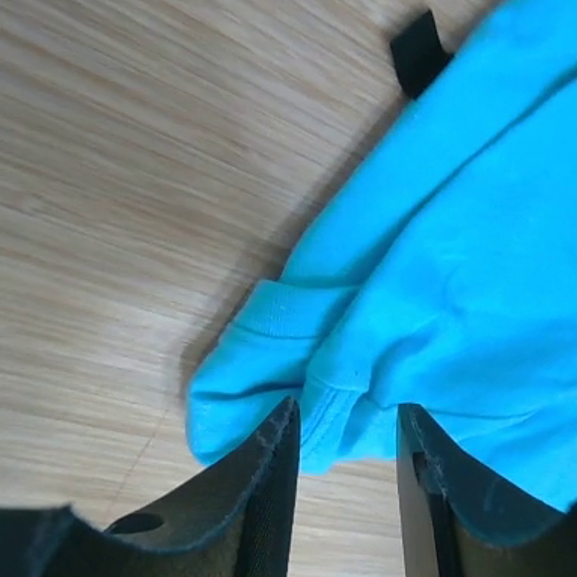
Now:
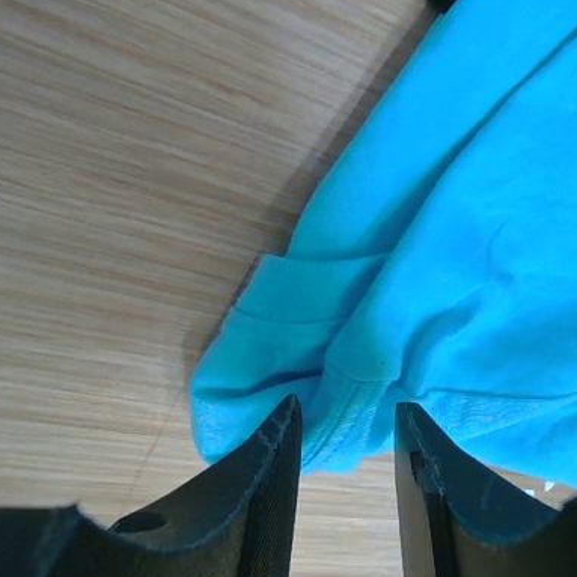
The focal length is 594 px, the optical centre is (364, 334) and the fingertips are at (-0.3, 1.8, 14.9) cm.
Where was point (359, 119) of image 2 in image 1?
[343, 176]
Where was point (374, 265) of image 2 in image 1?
[349, 294]
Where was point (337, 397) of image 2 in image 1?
[317, 403]
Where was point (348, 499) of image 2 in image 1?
[311, 509]
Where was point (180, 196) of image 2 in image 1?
[193, 228]
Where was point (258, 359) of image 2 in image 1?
[249, 368]
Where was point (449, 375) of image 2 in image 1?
[409, 393]
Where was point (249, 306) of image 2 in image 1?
[245, 322]
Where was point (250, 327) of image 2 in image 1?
[245, 340]
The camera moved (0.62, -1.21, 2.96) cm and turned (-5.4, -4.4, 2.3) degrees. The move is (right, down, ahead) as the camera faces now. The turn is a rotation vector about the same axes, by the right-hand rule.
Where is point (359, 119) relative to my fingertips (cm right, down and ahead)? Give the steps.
In image 1: (343, 176)
Lens distortion: small
With the camera's turn undone = (343, 176) rotated by (5.4, 4.4, -2.3) degrees = (381, 114)
Disparity in x = 381 − 359 = 22 px
Pixels from centre = 381 − 364 = 17 px
Depth = (focal length × move right − pixels from centre × move ahead) ÷ disparity = (594 × 0.62 − 17 × 2.96) ÷ 22 = (368.28 − 50.32) ÷ 22 = 317.96 ÷ 22 = 14.5 cm
Right of the camera = (x − centre x) × depth ÷ focal length = (359 − 364) × 14.5 ÷ 594 = -0.1 cm
Down from the camera = (y − centre y) × depth ÷ focal length = (119 − 334) × 14.5 ÷ 594 = -5.2 cm
Offset = (right, down, depth) − fingertips = (-0.1, -5.2, 14.5) − (-0.3, 1.8, 14.9) = (0.2, -7.0, -0.4) cm
Between the fingers? no
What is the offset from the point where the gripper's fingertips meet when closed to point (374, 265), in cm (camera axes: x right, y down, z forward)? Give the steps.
In image 1: (349, 294)
Lens distortion: small
With the camera's turn undone = (349, 294) rotated by (5.4, 4.4, -2.3) degrees = (392, 237)
Disparity in y = 237 − 265 = -28 px
Pixels from centre = 237 − 334 = -97 px
Depth = (focal length × move down − pixels from centre × move ahead) ÷ disparity = (594 × (-1.21) − (-97) × 2.96) ÷ (-28) = (-718.74 − (-287.12)) ÷ (-28) = -431.62 ÷ (-28) = 15.4 cm
Right of the camera = (x − centre x) × depth ÷ focal length = (374 − 364) × 15.4 ÷ 594 = 0.3 cm
Down from the camera = (y − centre y) × depth ÷ focal length = (265 − 334) × 15.4 ÷ 594 = -1.8 cm
Offset = (right, down, depth) − fingertips = (0.3, -1.8, 15.4) − (-0.3, 1.8, 14.9) = (0.6, -3.6, 0.5) cm
Between the fingers? no
